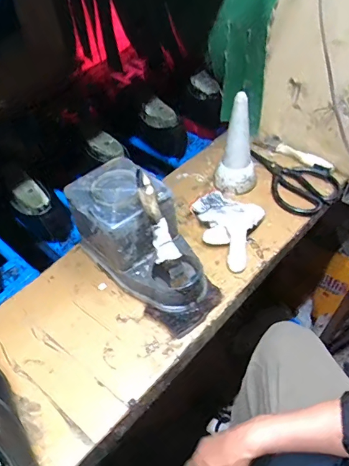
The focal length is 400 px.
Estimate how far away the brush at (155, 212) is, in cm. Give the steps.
Edge pixels: (141, 169), (165, 263)
Physical size parallel to the image plane ≈ 11.5 cm
Apparent size = √((165 - 141)² + (263 - 169)²) = 97 px
Distance = focal length × physical size / apparent size = 400 × 11.5 / 97 = 47.4 cm
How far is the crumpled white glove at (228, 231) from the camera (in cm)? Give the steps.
Edge pixels: (192, 203), (256, 226)
Physical size parallel to the image plane ≈ 10.1 cm
Apparent size = √((256 - 192)² + (226 - 203)²) = 68 px
Distance = focal length × physical size / apparent size = 400 × 10.1 / 68 = 59.4 cm
